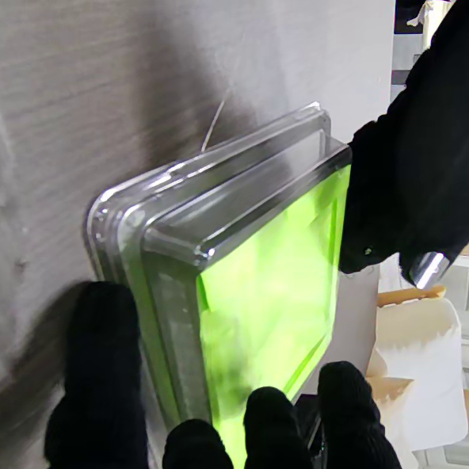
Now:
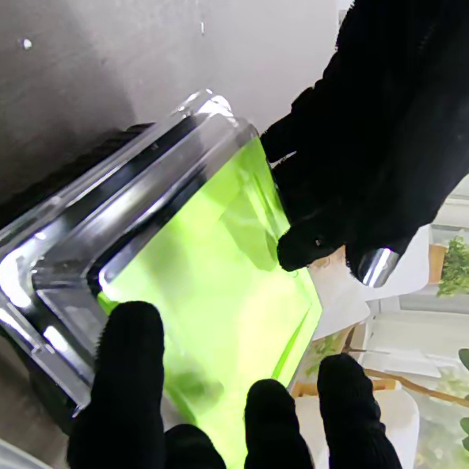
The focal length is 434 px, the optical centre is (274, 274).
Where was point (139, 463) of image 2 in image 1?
on the gripper
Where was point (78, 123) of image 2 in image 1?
hidden
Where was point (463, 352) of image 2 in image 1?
out of view
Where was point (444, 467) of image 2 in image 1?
out of view
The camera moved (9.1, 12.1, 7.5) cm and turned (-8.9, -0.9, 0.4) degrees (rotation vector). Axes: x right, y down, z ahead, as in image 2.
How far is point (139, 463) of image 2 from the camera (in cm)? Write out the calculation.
Same point in image 1: it moves with the camera, so can't triangulate
Estimated depth ≈ 7.6 cm
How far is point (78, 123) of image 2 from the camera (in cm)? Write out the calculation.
Same point in image 1: hidden, so can't triangulate
Estimated depth ≈ 22.2 cm
